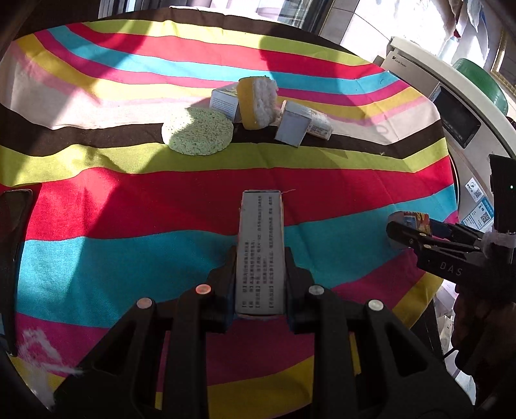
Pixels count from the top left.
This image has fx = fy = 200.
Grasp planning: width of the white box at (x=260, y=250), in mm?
About 25 mm.
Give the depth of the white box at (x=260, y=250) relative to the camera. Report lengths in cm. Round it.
About 11 cm.
